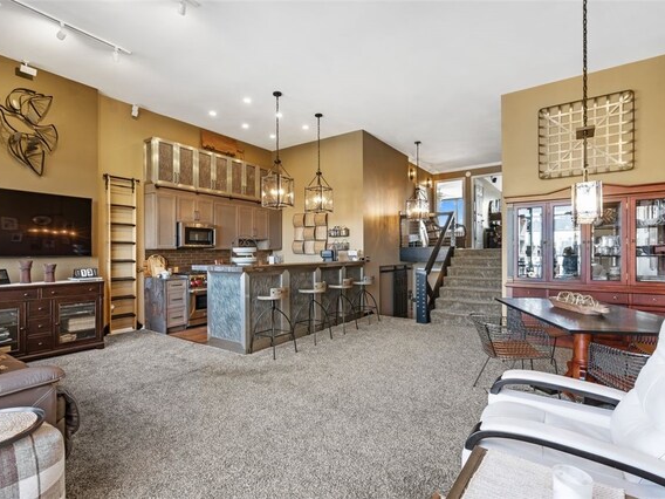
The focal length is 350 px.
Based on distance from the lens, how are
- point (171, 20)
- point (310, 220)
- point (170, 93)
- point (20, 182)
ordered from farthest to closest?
point (310, 220) → point (170, 93) → point (20, 182) → point (171, 20)

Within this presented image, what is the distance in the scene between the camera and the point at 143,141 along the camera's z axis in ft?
19.5

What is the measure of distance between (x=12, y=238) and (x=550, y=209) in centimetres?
709

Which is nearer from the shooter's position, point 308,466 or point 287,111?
point 308,466

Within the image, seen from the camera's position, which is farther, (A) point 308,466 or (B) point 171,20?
(B) point 171,20

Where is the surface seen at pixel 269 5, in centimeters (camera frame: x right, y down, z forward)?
(-62, -240, 347)

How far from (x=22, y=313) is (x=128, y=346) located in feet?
4.16

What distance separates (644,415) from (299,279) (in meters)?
4.33

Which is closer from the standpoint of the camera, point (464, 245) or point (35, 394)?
point (35, 394)

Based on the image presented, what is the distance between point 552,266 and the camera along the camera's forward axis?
4940 millimetres

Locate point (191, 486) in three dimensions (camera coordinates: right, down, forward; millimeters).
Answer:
(-779, 1306, 1922)

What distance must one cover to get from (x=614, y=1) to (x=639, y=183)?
218cm

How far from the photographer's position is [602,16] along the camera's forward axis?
12.3ft

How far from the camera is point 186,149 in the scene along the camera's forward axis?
6.29 metres

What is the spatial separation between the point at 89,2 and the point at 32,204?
2691mm

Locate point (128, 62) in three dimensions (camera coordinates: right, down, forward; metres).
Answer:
(-2.65, -2.42, 4.49)

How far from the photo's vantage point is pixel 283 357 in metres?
4.32

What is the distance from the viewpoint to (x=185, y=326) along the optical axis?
233 inches

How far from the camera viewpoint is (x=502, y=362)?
415 centimetres

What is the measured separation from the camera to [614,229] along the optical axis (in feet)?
15.1

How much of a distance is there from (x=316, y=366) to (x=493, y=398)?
235cm

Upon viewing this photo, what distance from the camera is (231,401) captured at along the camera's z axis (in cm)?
304

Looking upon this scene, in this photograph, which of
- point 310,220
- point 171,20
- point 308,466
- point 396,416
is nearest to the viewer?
point 308,466
